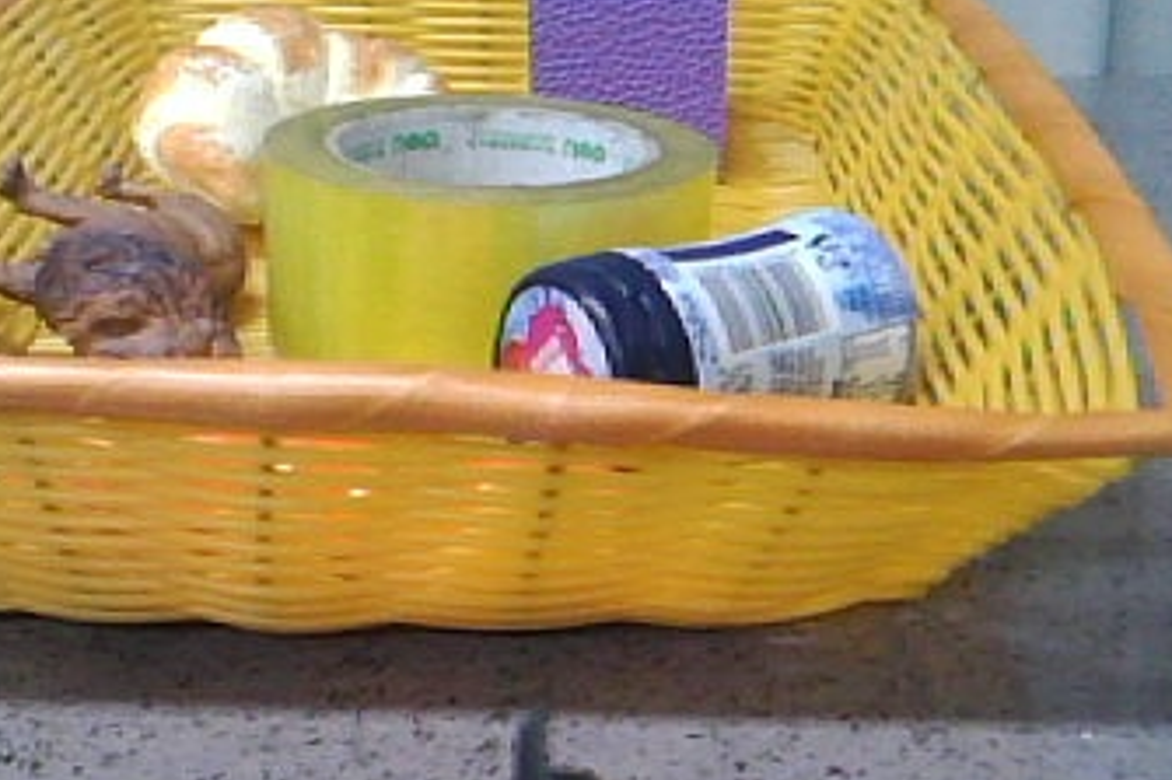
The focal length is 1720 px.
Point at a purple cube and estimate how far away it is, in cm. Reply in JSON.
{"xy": [624, 19], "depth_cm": 51.1}
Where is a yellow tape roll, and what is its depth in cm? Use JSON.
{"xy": [484, 211], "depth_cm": 37.0}
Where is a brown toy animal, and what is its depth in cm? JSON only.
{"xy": [117, 271], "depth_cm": 39.2}
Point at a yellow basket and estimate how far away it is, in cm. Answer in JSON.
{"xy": [348, 505], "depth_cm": 27.6}
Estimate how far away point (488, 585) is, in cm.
29.2
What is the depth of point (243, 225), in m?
0.49
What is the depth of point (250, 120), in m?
0.50
